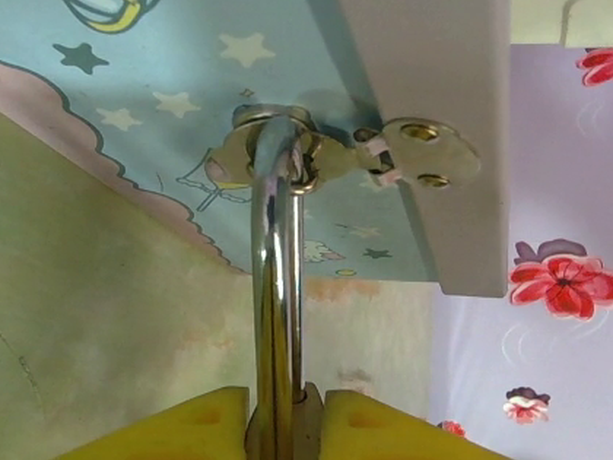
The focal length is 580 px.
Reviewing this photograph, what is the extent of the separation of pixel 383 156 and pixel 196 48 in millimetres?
34

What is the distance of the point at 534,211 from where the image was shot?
67.7 cm

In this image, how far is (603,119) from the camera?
68.0cm

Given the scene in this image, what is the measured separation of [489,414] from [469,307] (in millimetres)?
116

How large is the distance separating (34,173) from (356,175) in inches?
2.21

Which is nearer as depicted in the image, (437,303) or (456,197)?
(456,197)

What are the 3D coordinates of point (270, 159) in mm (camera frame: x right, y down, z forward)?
(-5, -10, 78)

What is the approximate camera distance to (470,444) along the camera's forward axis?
0.073 meters

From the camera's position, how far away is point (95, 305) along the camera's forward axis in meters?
0.110

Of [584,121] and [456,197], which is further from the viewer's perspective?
[584,121]

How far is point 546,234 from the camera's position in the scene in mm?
667

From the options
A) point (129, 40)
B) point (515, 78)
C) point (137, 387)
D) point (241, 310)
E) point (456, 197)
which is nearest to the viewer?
point (129, 40)

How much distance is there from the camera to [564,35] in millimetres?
323

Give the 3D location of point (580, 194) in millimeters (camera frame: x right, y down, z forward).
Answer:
(312, -41, 666)

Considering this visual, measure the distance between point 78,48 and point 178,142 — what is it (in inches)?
0.99

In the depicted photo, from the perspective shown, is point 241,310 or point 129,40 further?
point 241,310

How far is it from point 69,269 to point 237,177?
36mm

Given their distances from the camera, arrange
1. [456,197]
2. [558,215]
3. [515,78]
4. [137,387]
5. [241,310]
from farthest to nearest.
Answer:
[515,78] → [558,215] → [241,310] → [137,387] → [456,197]

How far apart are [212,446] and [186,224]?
6.7cm

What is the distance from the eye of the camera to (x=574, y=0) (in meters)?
0.302

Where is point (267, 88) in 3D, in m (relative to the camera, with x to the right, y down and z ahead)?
(-0.005, -0.020, 0.080)

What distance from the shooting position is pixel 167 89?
0.272ft

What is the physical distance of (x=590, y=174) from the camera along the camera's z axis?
0.669m
